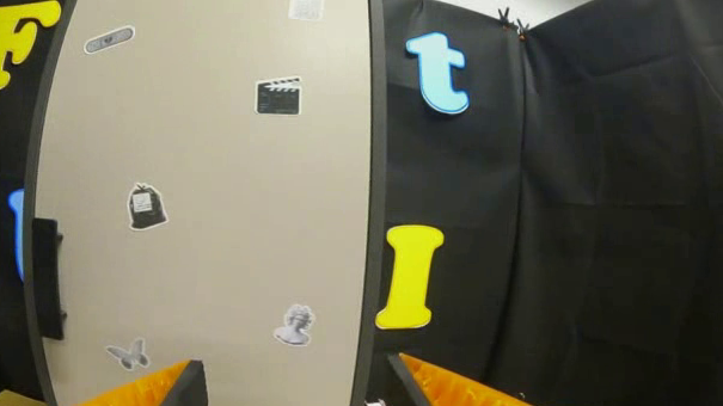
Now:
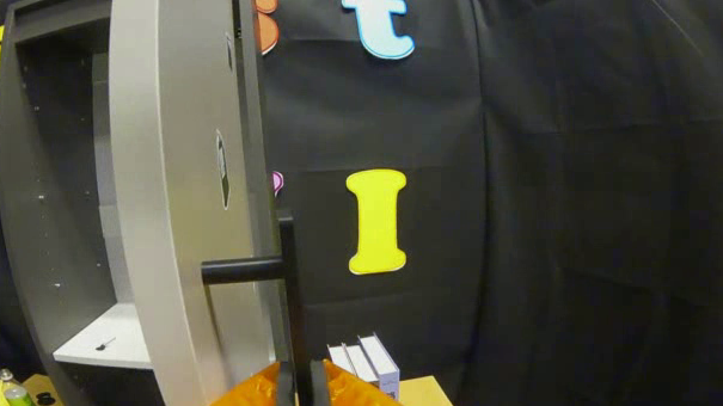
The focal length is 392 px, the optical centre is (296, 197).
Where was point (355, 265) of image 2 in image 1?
[381, 319]
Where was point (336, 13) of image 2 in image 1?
[399, 57]
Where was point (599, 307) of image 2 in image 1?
[606, 373]
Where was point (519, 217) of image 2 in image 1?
[541, 283]
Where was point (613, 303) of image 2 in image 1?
[621, 370]
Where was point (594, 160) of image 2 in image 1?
[623, 232]
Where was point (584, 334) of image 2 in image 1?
[588, 399]
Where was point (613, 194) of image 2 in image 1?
[636, 265]
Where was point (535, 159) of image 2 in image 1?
[566, 227]
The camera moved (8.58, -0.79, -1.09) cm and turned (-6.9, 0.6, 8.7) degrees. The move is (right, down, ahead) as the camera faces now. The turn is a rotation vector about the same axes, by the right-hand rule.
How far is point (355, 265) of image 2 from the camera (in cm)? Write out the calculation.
Match in image 1: (381, 319)
Lens distortion: too large to triangulate
Depth by eye ≈ 95.5 cm
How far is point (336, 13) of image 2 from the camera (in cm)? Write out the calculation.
Match in image 1: (399, 57)
Lens distortion: too large to triangulate
Depth by eye ≈ 90.9 cm
